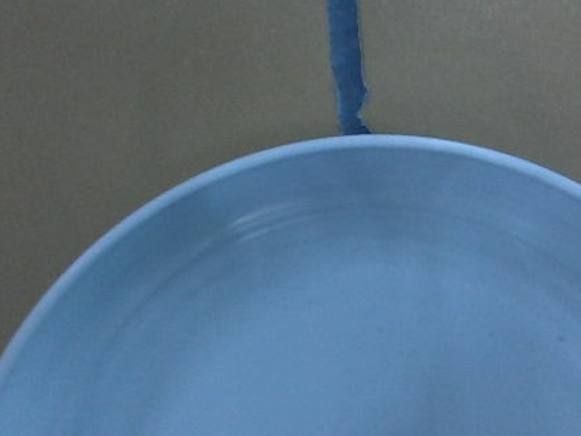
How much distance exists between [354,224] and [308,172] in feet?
0.07

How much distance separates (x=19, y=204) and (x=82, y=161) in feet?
0.07

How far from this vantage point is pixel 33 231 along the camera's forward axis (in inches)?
7.16

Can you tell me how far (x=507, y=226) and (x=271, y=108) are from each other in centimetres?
7.3

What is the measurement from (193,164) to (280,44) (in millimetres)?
43

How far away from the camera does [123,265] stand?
0.509 feet

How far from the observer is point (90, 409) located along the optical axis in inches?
6.42

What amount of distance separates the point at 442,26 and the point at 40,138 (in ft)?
0.39

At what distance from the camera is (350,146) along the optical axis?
0.15 m

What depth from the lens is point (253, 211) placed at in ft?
0.53

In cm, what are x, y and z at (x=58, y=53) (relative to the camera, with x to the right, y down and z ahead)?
(-6.7, -4.8, 18.7)

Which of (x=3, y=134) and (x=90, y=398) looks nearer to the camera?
(x=90, y=398)

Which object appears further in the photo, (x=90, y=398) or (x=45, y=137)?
(x=45, y=137)

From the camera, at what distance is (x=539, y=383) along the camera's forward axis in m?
0.16

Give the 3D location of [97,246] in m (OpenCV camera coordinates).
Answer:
(-0.044, 0.007, 0.150)

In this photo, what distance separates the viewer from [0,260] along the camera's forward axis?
0.18 meters

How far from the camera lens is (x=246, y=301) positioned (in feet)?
0.56

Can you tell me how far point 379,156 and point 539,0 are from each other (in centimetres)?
7.5

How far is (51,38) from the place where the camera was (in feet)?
0.62

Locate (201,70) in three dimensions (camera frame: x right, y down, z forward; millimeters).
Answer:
(-26, -43, 183)

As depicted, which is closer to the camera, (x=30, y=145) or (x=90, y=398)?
(x=90, y=398)
